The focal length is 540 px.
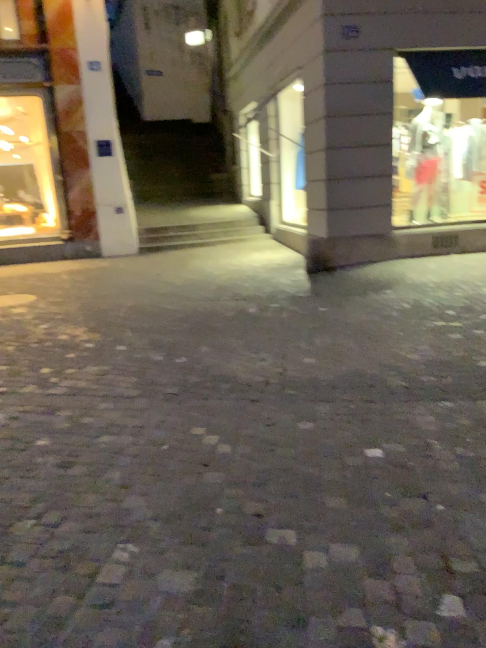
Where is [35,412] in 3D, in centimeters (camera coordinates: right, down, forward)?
(-122, 57, 321)

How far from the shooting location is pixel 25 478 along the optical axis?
2469 millimetres

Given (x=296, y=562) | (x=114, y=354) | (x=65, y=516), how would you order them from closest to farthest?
(x=296, y=562), (x=65, y=516), (x=114, y=354)

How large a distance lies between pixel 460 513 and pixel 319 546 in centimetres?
58

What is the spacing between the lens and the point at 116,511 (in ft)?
7.09

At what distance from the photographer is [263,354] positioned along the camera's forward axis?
4059mm

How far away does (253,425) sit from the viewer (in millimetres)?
2908

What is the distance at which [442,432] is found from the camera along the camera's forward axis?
2.70 m

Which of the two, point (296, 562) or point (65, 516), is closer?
point (296, 562)

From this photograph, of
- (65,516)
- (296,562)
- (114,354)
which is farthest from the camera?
(114,354)

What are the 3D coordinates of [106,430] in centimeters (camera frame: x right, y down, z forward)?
(-73, 61, 293)

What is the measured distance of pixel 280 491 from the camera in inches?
88.8

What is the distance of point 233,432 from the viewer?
9.28 ft

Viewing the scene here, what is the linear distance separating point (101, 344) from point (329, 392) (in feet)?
6.88

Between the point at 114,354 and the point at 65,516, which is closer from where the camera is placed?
the point at 65,516

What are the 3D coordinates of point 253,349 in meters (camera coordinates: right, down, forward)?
(0.09, 0.25, 4.18)

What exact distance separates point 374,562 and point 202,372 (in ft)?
6.99

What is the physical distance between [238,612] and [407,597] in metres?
0.52

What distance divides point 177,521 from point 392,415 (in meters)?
1.39

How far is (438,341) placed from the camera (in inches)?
161

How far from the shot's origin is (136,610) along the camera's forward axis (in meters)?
1.64

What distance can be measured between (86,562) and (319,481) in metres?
0.99
